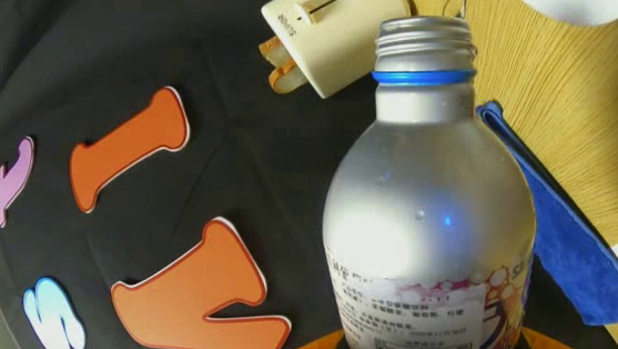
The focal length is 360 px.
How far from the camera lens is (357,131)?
547mm

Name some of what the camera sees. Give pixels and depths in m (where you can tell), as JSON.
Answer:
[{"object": "blue cloth", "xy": [571, 238], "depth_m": 0.292}, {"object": "water bottle", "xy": [428, 226]}, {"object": "cream toaster", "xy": [322, 26], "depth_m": 0.390}]

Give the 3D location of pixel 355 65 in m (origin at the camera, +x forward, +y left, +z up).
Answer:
(0.457, -0.055, 0.167)

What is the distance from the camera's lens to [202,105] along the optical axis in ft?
1.799

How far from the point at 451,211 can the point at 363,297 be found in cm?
3.5

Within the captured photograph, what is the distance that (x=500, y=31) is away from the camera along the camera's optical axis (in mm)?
250

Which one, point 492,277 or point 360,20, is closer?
point 492,277

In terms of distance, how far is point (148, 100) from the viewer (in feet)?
1.799

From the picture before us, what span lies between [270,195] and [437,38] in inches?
19.29

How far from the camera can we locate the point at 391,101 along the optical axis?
8.9cm

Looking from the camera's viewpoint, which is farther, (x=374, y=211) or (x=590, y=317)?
(x=590, y=317)

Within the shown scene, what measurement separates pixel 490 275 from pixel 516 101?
0.298 m

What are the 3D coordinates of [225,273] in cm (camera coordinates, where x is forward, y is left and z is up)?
(52.4, 13.7, -16.7)

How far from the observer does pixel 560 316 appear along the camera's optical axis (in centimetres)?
38.9

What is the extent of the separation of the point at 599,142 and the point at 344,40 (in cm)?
30.7

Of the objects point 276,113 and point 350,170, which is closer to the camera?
point 350,170

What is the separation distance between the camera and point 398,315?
0.266ft

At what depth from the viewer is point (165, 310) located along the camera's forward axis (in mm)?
521
